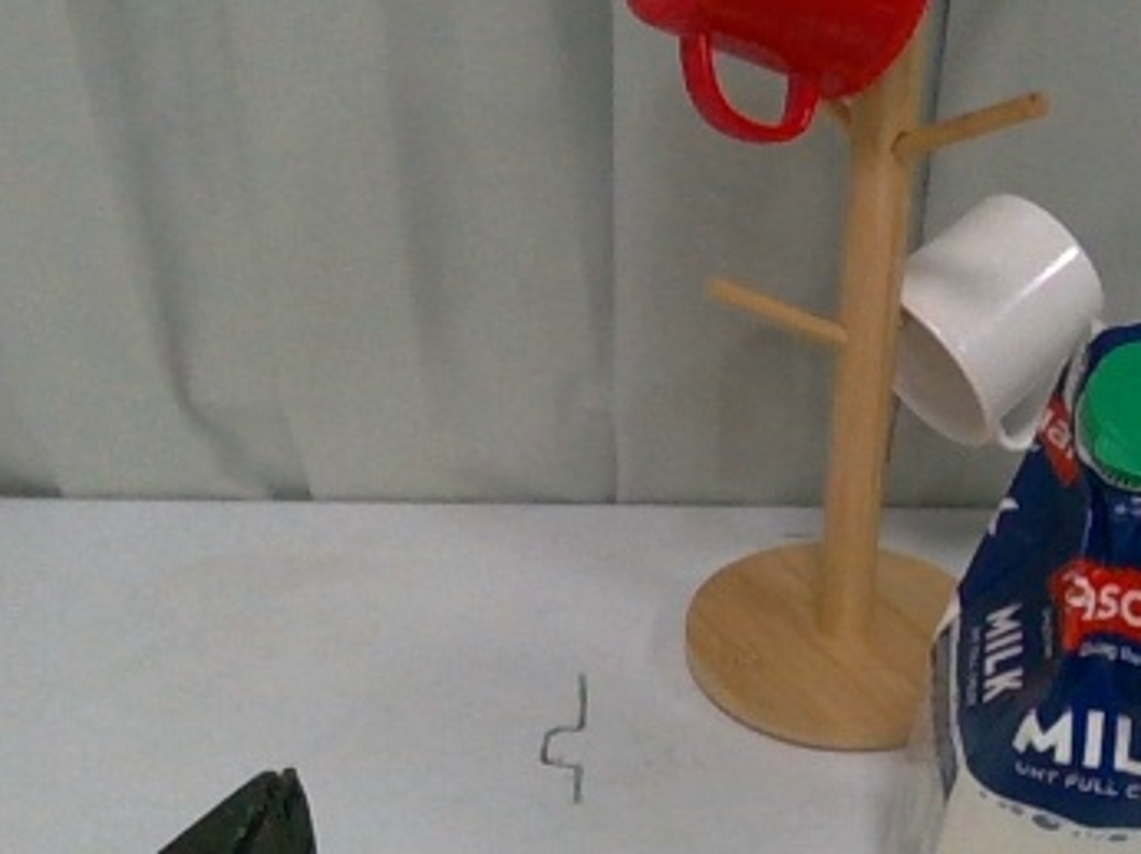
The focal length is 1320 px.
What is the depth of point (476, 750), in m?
0.48
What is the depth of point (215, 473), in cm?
60.4
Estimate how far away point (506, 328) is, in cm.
55.0
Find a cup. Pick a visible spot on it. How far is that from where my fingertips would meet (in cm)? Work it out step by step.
Where the fingertips would meet: at (820, 787), depth ≈ 10.2 cm
Cup: at (1004, 291), depth ≈ 45.4 cm
Forward = object depth - fingertip depth = 45.4 - 10.2 = 35.2 cm
Right of the fingertips ≈ 9.4 cm
Down from the fingertips ≈ -9.6 cm
Straight-line distance = √(forward² + right² + down²) = √(35.2² + 9.4² + (-9.6)²) = 37.7 cm
